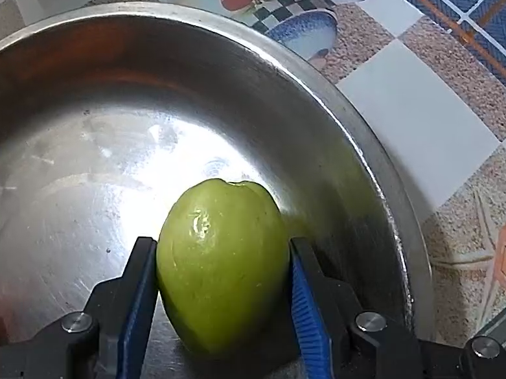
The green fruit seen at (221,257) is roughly 4 centimetres across.
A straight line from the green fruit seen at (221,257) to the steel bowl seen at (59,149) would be 10 centimetres long.
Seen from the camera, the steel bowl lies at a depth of 17 centimetres.
